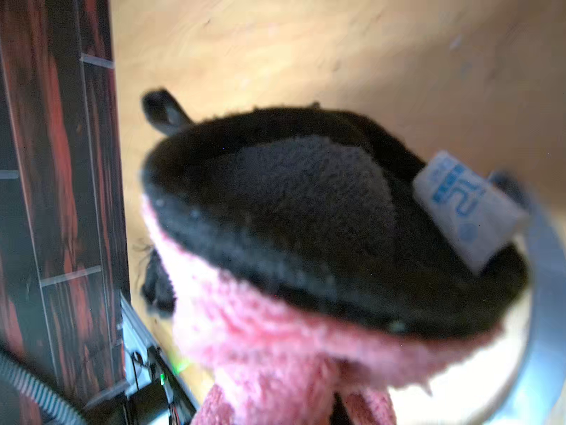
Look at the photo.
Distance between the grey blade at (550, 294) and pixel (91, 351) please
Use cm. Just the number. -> 90
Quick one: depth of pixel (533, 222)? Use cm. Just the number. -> 11
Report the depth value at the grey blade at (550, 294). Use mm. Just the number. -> 113
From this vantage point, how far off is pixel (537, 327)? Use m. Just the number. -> 0.12
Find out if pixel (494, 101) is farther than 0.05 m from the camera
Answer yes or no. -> yes
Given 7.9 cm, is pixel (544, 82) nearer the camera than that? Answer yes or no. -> no
